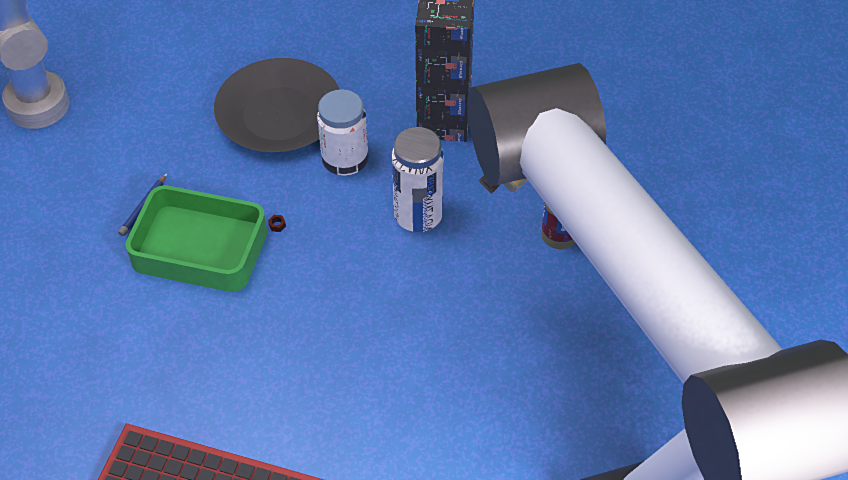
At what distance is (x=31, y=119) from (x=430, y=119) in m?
0.527

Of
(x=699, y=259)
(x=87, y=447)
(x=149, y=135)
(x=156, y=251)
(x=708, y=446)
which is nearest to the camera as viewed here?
(x=708, y=446)

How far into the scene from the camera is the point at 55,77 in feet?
5.677

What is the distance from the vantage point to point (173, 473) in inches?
55.01

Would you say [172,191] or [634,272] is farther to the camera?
[172,191]

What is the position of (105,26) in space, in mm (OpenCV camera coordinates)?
(-454, -304, 1839)

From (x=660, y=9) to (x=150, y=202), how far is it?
2.559 ft

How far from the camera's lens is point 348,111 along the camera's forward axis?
1595mm

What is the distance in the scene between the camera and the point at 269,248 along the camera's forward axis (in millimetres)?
1601

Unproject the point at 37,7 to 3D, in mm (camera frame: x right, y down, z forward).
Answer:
(-558, -336, 1863)

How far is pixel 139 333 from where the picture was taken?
60.08 inches

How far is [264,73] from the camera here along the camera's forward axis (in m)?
1.762

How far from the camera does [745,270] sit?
1578 millimetres

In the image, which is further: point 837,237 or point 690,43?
point 690,43

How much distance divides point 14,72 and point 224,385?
1.689 ft

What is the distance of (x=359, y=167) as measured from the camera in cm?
166.2

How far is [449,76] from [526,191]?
0.179 meters
